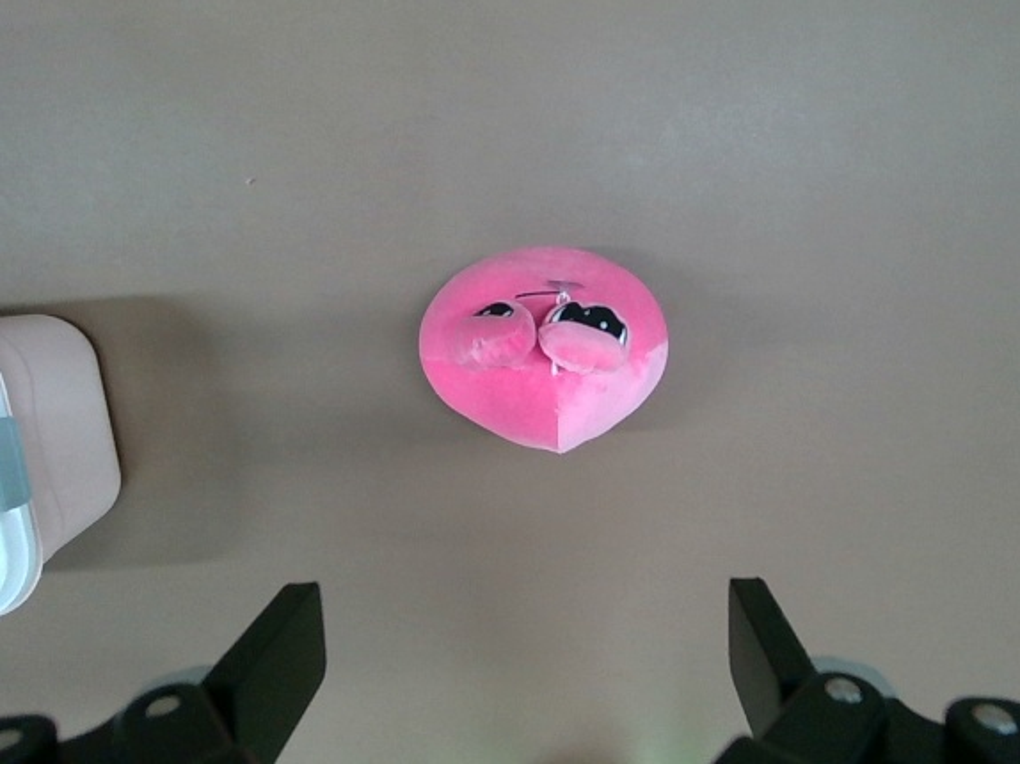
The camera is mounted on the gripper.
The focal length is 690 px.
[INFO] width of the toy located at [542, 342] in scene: 17.2cm
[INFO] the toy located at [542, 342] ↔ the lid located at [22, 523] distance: 39.2cm
